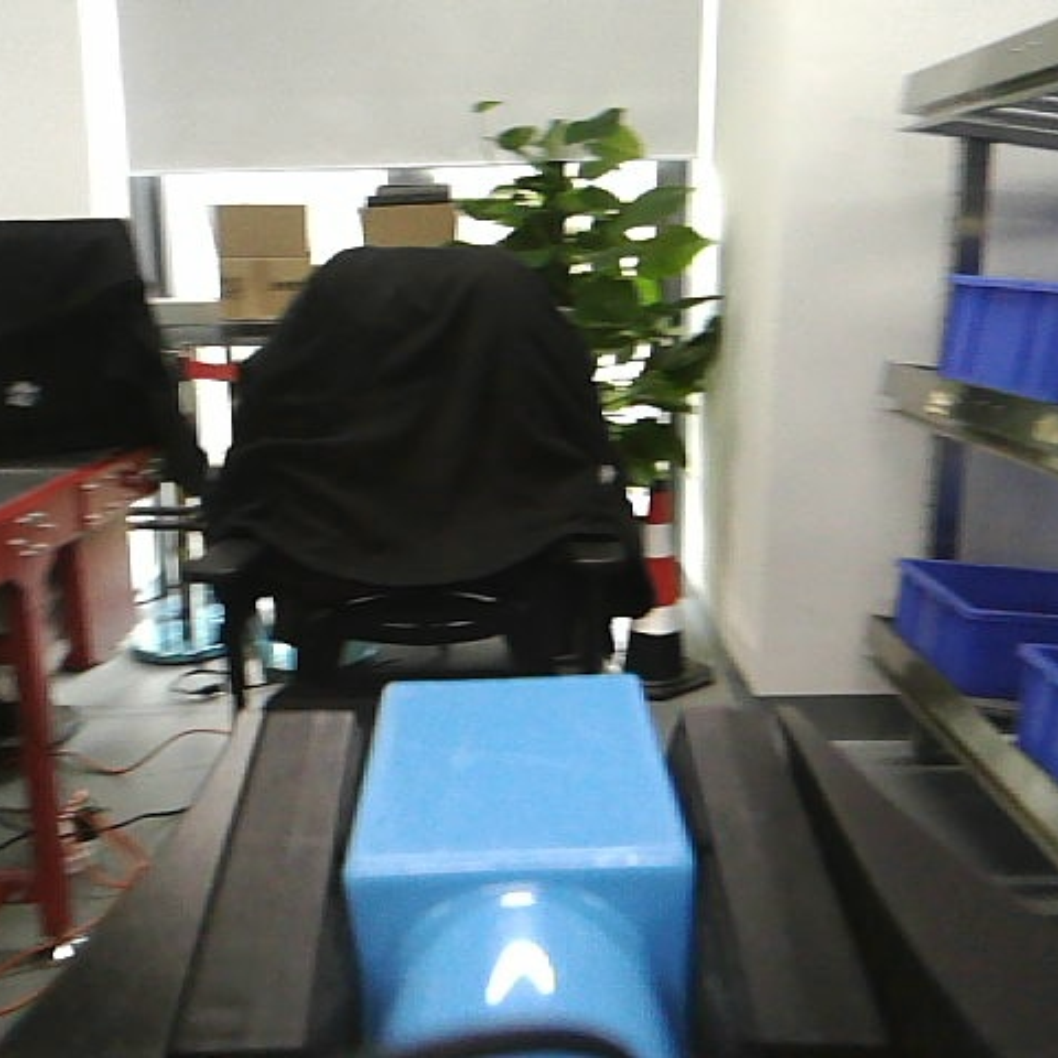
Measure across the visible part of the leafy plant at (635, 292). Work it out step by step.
Actual size ≈ 75.0 cm
Endpoints: (531, 127), (696, 390)
Size in pixels = √((696 − 531)² + (390 − 127)²) = 310 px
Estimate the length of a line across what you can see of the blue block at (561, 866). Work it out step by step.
Actual size ≈ 2.7 cm
Endpoints: (347, 866), (693, 866)
Size in pixels = 693 − 347 = 346 px
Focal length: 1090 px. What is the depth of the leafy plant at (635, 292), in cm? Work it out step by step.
Distance from the camera = focal length × actual size ÷ size in pixels = 1090 × 75.0 ÷ 310 = 263.7 cm
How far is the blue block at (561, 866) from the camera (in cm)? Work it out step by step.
Distance from the camera = focal length × actual size ÷ size in pixels = 1090 × 2.7 ÷ 346 = 8.5 cm
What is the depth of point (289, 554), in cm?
166.3
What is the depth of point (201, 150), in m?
2.90
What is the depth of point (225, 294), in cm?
269.4
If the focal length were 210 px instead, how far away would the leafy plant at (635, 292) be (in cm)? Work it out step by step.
Distance from the camera = focal length × actual size ÷ size in pixels = 210 × 75.0 ÷ 310 = 50.8 cm
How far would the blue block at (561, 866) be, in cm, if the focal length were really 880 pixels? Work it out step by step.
Distance from the camera = focal length × actual size ÷ size in pixels = 880 × 2.7 ÷ 346 = 6.9 cm
